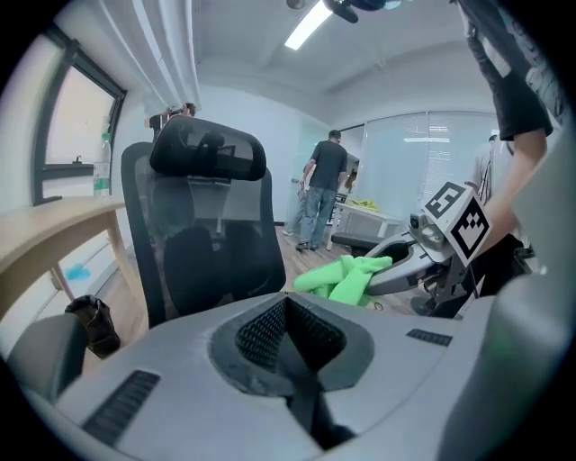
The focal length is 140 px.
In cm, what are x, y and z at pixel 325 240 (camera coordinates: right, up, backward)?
(70.0, -22.4, -246.0)

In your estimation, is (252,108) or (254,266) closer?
(254,266)

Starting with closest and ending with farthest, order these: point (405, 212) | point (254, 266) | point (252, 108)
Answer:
point (254, 266), point (405, 212), point (252, 108)

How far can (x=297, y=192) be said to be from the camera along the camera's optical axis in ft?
9.171

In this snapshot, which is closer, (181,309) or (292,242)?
(181,309)

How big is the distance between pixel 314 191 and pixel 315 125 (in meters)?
1.825

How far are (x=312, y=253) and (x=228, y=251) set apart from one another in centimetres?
167.4

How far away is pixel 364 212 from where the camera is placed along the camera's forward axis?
1519 mm

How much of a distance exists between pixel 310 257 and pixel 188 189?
1.685 metres

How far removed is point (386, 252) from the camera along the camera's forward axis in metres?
0.189

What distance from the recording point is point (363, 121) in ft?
6.465

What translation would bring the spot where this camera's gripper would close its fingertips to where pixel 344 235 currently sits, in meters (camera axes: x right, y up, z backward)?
(0.147, 0.035, -0.246)

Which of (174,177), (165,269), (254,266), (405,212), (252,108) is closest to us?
(165,269)

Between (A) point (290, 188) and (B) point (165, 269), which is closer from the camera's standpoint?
(B) point (165, 269)

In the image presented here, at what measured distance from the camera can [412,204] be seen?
1.473 metres

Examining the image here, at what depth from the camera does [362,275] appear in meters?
0.159

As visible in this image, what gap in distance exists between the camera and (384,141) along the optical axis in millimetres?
1718

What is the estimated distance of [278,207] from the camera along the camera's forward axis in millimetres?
2741

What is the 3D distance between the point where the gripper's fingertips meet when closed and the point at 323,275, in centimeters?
9.9

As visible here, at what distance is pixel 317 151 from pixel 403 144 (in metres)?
1.346

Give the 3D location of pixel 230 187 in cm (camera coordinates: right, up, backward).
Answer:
(-17.5, 12.8, -39.6)

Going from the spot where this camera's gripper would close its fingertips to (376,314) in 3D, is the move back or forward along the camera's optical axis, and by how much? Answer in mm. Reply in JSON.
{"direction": "back", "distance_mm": 50}

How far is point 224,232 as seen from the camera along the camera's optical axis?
14.37 inches

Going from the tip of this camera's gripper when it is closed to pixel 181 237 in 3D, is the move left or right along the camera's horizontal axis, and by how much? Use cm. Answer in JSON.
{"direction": "left", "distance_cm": 26.2}

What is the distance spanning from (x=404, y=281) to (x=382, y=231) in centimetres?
154.0

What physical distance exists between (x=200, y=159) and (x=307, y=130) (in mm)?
2866

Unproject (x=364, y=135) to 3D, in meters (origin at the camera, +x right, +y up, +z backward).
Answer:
(1.430, 1.724, -2.030)
